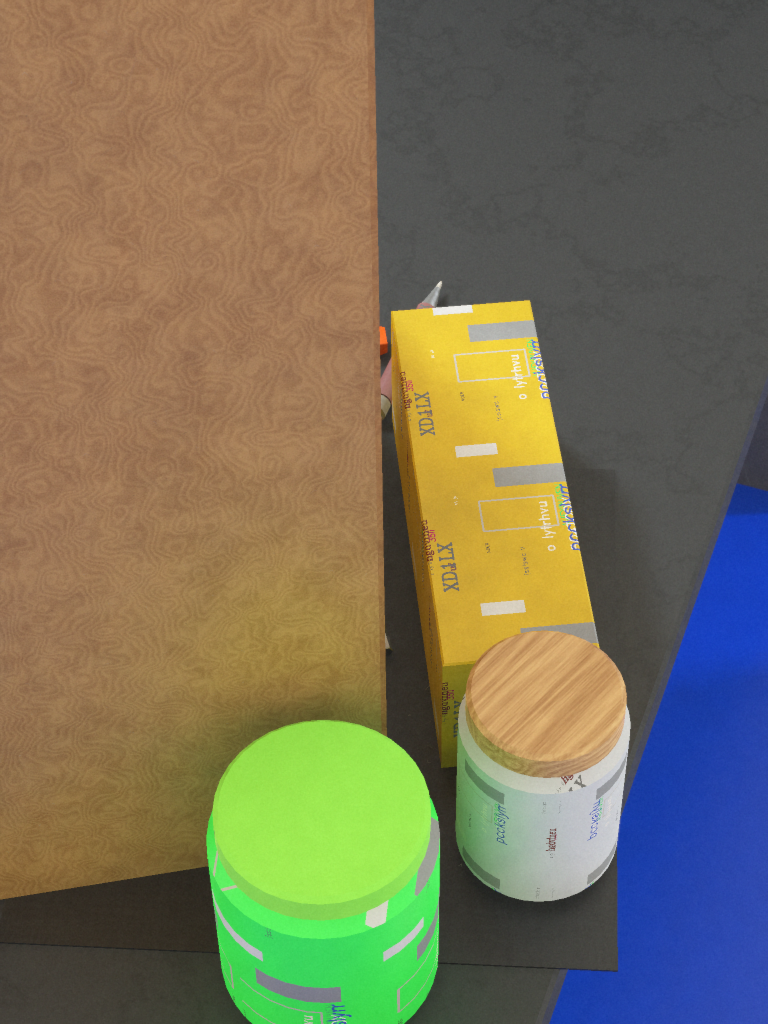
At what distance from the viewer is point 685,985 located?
176.7 cm

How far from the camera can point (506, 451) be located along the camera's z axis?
1.018 m

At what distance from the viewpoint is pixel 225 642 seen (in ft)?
2.819

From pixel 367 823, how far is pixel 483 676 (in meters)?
0.083

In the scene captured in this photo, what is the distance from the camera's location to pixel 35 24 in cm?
63.8

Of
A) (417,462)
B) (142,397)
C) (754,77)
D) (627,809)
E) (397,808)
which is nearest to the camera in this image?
(142,397)

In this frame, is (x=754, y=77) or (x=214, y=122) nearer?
(x=214, y=122)

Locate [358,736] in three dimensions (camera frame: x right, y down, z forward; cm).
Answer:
(-0.9, 8.3, 87.7)

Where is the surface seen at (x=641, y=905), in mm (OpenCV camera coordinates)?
(198, 302, 1812)

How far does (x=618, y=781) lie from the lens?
915 mm

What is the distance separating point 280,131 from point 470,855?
1.226ft

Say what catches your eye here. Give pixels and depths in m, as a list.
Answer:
- jar [541, 765]: 0.882 m

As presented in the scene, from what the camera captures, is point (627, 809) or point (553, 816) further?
point (627, 809)

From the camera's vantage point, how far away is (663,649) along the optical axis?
40.99 inches

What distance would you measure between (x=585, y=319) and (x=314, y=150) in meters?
0.499

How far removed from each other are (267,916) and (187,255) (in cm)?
26.1

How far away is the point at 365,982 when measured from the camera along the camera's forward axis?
0.874 m

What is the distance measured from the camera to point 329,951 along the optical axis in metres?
0.851
